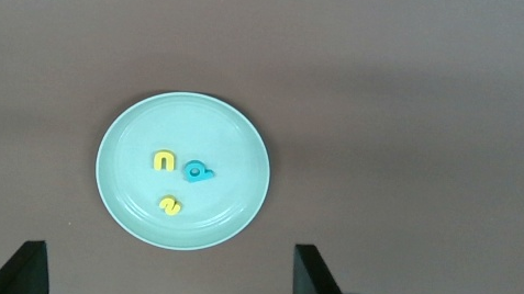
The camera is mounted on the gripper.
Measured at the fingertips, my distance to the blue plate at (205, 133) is 12.9 inches.
